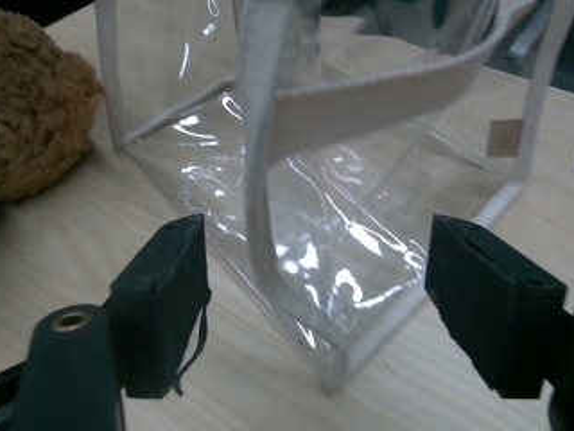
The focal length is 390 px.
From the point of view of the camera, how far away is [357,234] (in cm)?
26.2

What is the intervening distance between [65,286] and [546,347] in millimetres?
253

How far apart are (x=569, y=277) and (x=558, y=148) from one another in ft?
0.397

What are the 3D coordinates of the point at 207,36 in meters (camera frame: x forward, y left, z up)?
(0.413, 0.085, 0.190)

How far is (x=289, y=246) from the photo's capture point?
25.6 cm

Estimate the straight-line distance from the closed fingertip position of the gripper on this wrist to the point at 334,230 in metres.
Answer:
0.153

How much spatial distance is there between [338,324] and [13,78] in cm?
23.7

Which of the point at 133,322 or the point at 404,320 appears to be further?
the point at 404,320

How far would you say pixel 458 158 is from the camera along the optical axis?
30.3 centimetres

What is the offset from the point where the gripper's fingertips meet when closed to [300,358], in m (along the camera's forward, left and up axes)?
(0.102, 0.001, -0.072)

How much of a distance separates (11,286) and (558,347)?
0.281m

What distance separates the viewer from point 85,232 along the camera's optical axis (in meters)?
0.266

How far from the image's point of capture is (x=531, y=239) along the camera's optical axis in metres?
0.258

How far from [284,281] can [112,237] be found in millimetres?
123

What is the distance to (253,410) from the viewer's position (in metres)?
0.199

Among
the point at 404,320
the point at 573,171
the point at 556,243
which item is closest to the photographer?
the point at 404,320

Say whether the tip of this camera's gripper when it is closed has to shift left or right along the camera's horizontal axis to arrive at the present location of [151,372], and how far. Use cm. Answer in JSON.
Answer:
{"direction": "left", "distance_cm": 3.3}

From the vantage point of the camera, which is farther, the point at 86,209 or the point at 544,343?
the point at 86,209

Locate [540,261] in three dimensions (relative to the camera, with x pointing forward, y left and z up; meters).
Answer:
(0.248, -0.162, -0.029)

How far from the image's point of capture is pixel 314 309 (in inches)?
9.07

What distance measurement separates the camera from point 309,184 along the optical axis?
0.289 meters

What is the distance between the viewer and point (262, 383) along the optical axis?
0.679 ft

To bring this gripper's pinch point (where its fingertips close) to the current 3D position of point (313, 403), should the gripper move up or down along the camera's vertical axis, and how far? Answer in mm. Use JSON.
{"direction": "down", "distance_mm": 90}

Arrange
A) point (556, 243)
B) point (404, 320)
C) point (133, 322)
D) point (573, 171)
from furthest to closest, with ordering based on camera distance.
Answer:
1. point (573, 171)
2. point (556, 243)
3. point (404, 320)
4. point (133, 322)

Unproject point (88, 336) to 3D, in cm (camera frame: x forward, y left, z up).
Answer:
(6.0, 3.1, -1.9)

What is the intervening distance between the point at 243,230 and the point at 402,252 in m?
0.106
